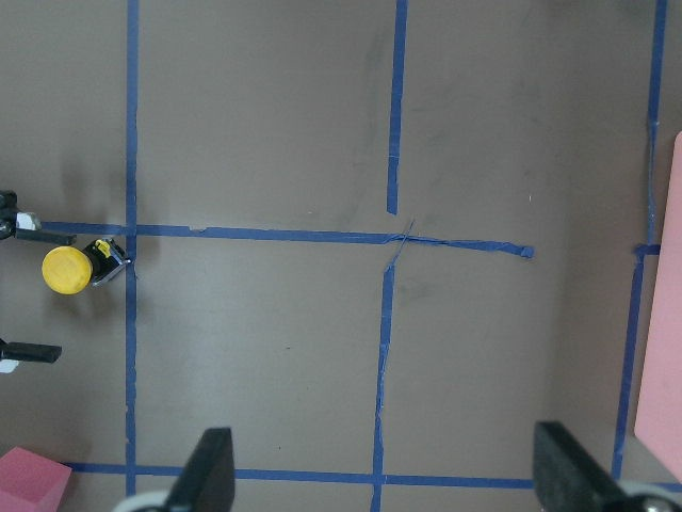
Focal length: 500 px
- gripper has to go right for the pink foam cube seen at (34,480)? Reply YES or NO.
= NO
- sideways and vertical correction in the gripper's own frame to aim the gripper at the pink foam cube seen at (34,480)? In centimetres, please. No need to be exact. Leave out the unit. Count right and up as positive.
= (-30, -18)
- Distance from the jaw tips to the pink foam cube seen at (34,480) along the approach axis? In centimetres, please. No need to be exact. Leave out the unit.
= 27
